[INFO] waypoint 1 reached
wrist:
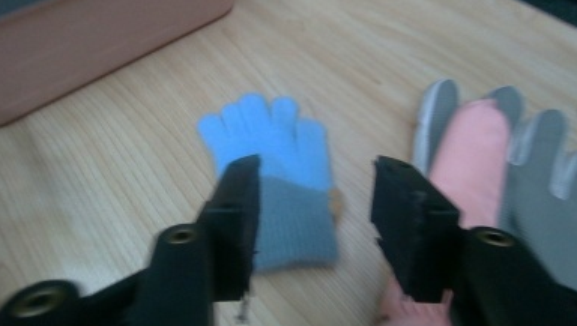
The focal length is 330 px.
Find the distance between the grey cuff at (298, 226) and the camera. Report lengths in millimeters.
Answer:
Depth: 188 millimetres.
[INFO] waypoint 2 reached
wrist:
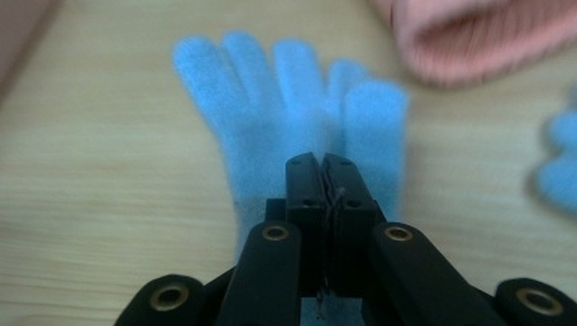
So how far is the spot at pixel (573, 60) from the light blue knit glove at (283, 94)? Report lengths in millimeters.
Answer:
Approximately 118 millimetres.
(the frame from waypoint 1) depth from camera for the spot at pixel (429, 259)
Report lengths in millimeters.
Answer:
Roughly 75 millimetres.
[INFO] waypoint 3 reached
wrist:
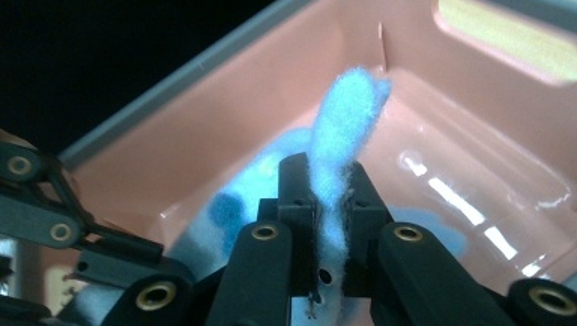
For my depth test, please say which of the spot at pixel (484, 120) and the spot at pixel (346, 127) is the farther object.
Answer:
The spot at pixel (484, 120) is more distant.
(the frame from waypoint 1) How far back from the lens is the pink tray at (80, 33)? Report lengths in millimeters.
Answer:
I'd estimate 233 millimetres.
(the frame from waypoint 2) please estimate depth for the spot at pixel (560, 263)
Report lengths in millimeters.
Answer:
It's 103 millimetres away.
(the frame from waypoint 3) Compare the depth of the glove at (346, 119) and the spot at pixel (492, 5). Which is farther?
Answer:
The spot at pixel (492, 5) is the farther one.
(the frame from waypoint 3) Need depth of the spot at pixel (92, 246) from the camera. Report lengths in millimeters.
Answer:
100 millimetres or so.
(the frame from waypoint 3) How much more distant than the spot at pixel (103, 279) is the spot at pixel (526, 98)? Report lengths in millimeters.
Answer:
69 millimetres behind.
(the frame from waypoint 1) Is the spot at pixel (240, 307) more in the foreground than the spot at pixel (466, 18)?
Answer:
yes
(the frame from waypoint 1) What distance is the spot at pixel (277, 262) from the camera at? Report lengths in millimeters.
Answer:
176 millimetres.
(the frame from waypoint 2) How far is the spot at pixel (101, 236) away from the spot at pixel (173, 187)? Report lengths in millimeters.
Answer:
They're about 42 millimetres apart.
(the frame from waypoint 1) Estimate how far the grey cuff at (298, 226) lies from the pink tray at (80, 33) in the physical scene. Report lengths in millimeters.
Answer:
Somewhere around 207 millimetres.
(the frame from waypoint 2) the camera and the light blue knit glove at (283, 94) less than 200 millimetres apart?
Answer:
yes
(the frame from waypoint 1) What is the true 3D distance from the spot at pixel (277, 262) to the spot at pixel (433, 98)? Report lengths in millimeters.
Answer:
Approximately 147 millimetres.
